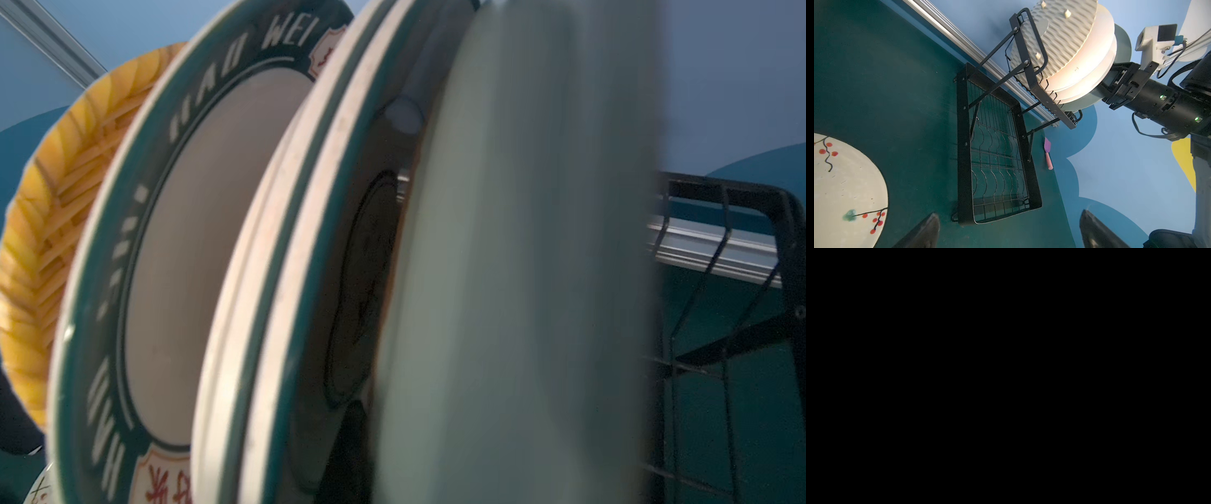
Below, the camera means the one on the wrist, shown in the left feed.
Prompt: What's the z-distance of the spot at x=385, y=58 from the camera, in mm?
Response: 70 millimetres

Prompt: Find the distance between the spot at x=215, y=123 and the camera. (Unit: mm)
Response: 98 millimetres

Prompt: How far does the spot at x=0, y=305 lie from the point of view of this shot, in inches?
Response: 3.7 inches

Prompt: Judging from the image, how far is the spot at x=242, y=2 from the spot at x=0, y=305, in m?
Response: 0.100 metres

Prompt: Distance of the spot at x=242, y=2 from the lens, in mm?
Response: 79 millimetres

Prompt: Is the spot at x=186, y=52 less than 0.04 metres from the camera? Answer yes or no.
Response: No

